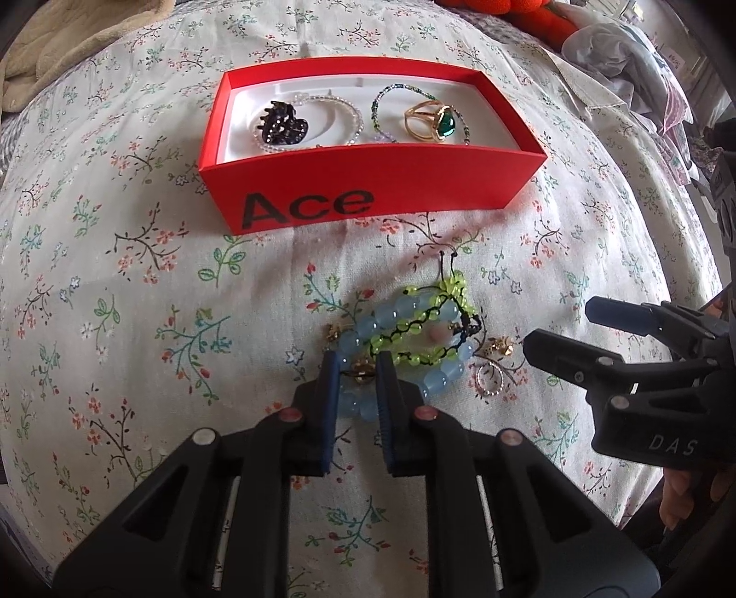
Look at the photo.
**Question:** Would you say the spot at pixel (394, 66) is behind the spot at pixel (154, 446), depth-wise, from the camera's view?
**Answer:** yes

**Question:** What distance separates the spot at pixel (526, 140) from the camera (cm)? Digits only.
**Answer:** 12.9

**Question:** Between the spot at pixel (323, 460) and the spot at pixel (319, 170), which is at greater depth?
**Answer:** spot at pixel (319, 170)

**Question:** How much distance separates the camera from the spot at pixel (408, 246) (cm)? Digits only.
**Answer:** 15.1

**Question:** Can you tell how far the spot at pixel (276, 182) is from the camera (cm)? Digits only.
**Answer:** 11.5

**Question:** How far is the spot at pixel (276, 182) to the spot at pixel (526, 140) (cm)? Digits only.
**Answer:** 14.3

